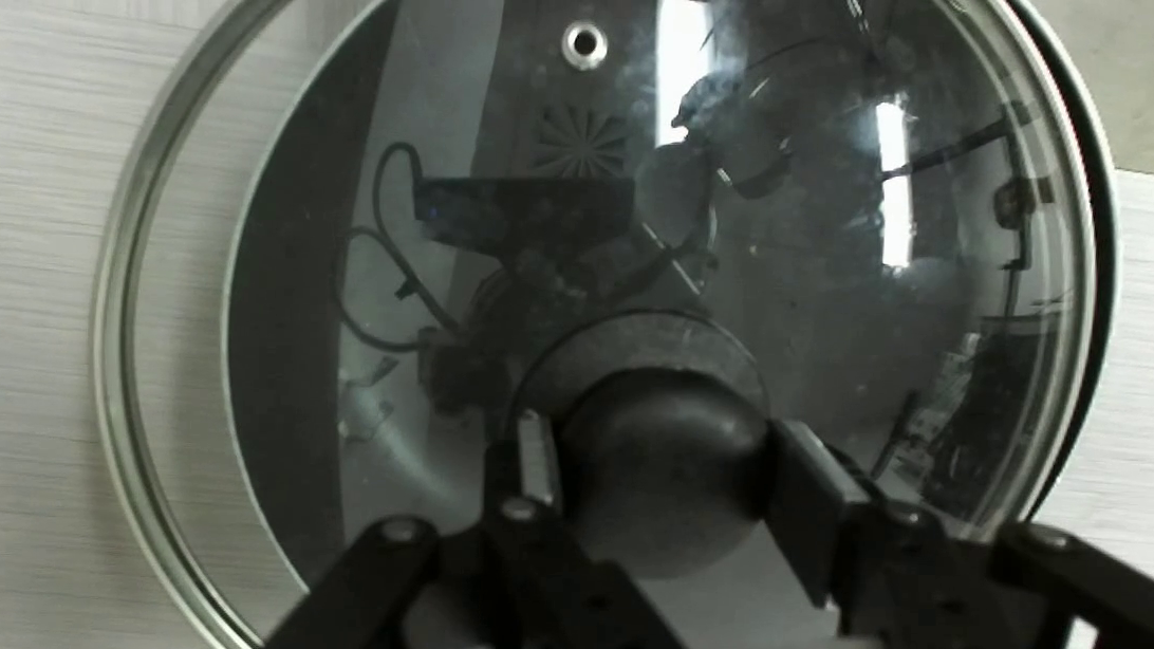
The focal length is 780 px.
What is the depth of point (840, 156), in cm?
19.0
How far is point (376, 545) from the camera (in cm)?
11.4
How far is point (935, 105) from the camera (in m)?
0.193
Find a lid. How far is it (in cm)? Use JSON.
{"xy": [444, 178], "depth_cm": 18.0}
